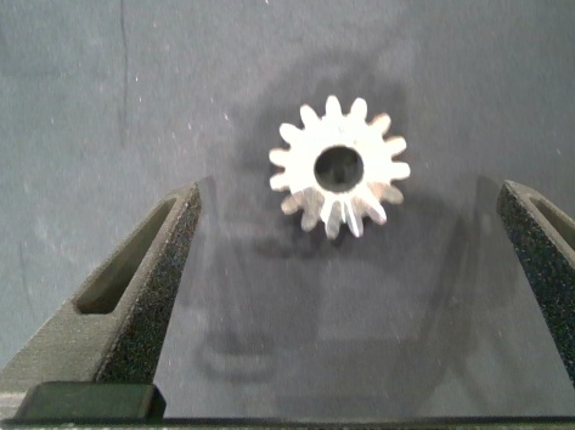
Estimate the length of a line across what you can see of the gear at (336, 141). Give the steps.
True size: about 3.9 cm
Edges: (332, 96), (344, 223)
Size in the image = sqrt((344 - 332)^2 + (223 - 96)^2) = 128 px
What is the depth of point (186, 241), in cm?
11.7
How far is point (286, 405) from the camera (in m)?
0.17
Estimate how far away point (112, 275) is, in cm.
8.8
